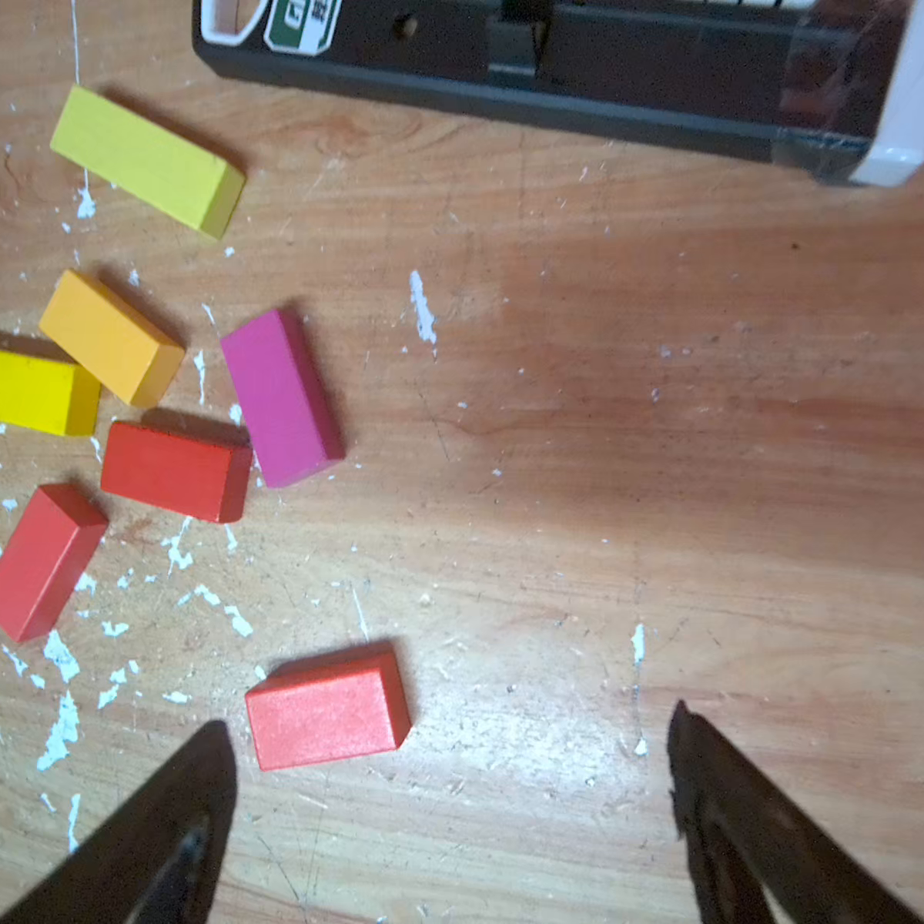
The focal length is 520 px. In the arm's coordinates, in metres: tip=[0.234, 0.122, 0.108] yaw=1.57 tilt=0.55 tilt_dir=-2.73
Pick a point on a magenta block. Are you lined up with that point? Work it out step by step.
Magenta block: pixel (276, 379)
Going straight down, the gripper lands at: (520, 609)
Gap right in the image ≈ -0.093 m
Gap up in the image ≈ 0.080 m
Image right, in the arm's axes = (cos(yaw), sin(yaw)) = (cos(1.57), sin(1.57)) = (0.001, 1.000)
Image up, in the arm's axes = (-sin(yaw), cos(yaw)) = (-1.000, 0.001)
Move = gap right * image right + gap up * image up = -0.093 * (0.001, 1.000) + 0.080 * (-1.000, 0.001) = (-0.080, -0.093) m
New position = tip + move = (0.234, 0.122) + (-0.080, -0.093) = (0.154, 0.029) m
Length of the move = sqrt((-0.080)^2 + (-0.093)^2) = 0.123 m
Lined up (within 0.02 m)? 0.123 >= 0.02, so no
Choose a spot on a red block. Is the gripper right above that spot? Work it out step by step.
Red block: pixel (60, 530)
Going straight down, the gripper lands at: (520, 609)
Gap right in the image ≈ -0.196 m
Gap up in the image ≈ 0.022 m
Image right, in the arm's axes = (cos(yaw), sin(yaw)) = (cos(1.57), sin(1.57)) = (0.001, 1.000)
Image up, in the arm's axes = (-sin(yaw), cos(yaw)) = (-1.000, 0.001)
Move = gap right * image right + gap up * image up = -0.196 * (0.001, 1.000) + 0.022 * (-1.000, 0.001) = (-0.022, -0.196) m
New position = tip + move = (0.234, 0.122) + (-0.022, -0.196) = (0.212, -0.074) m
Length of the move = sqrt((-0.022)^2 + (-0.196)^2) = 0.197 m
Lined up (within 0.02 m)? 0.197 >= 0.02, so no
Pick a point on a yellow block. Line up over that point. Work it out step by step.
Yellow block: pixel (105, 139)
Going straight down, the gripper lands at: (520, 609)
Gap right in the image ≈ -0.176 m
Gap up in the image ≈ 0.179 m
Image right, in the arm's axes = (cos(yaw), sin(yaw)) = (cos(1.57), sin(1.57)) = (0.001, 1.000)
Image up, in the arm's axes = (-sin(yaw), cos(yaw)) = (-1.000, 0.001)
Move = gap right * image right + gap up * image up = -0.176 * (0.001, 1.000) + 0.179 * (-1.000, 0.001) = (-0.179, -0.176) m
New position = tip + move = (0.234, 0.122) + (-0.179, -0.176) = (0.055, -0.054) m
Length of the move = sqrt((-0.179)^2 + (-0.176)^2) = 0.251 m
Already lined up (within 0.02 m)? 0.251 >= 0.02, so no
